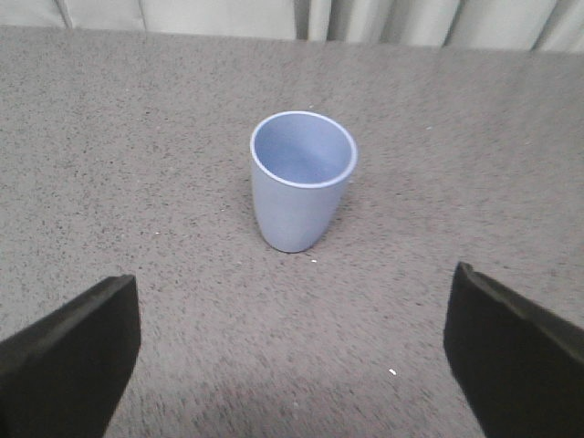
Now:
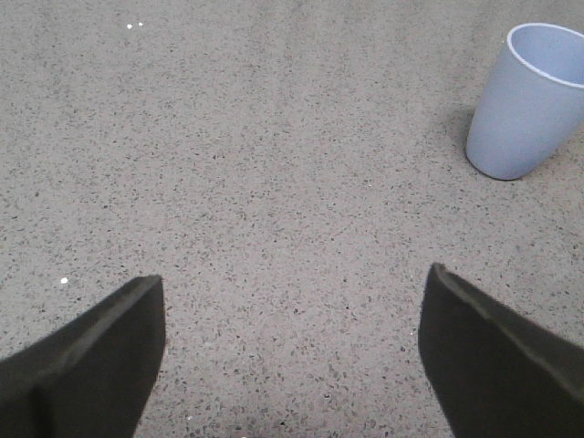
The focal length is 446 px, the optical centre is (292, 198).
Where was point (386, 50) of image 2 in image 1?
[409, 154]
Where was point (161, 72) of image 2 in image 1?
[186, 182]
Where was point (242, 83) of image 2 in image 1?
hidden
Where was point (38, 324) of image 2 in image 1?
out of view
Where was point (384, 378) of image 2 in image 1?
out of view
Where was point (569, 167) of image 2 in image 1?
out of view
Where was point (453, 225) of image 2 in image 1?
hidden
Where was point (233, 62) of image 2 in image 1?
hidden
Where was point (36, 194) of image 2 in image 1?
hidden
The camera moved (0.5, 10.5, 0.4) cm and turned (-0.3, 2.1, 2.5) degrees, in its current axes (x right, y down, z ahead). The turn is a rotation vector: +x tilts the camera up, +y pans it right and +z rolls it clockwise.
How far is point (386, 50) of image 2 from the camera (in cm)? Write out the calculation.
Match in image 1: (409, 154)
Lens distortion: small
Corrected for the turn = (409, 154) rotated by (0.3, -2.1, -2.5) degrees = (390, 147)
Parallax in y = 147 - 50 = 97 px
Pixels from centre = 147 - 198 = -51 px
Depth = (focal length * move down - pixels from centre * move ahead) / parallax = (446 * 10.5 - (-51) * 0.4) / 97 = (4683 - (-20.4)) / 97 = 4703.4 / 97 = 48.5 cm
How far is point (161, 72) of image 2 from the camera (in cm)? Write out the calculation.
Match in image 1: (186, 182)
Lens distortion: small
Corrected for the turn = (186, 182) rotated by (0.3, -2.1, -2.5) degrees = (168, 185)
Parallax in y = 185 - 72 = 113 px
Pixels from centre = 185 - 198 = -13 px
Depth = (focal length * move down - pixels from centre * move ahead) / parallax = (446 * 10.5 - (-13) * 0.4) / 113 = (4683 - (-5.2)) / 113 = 4688.2 / 113 = 41.5 cm
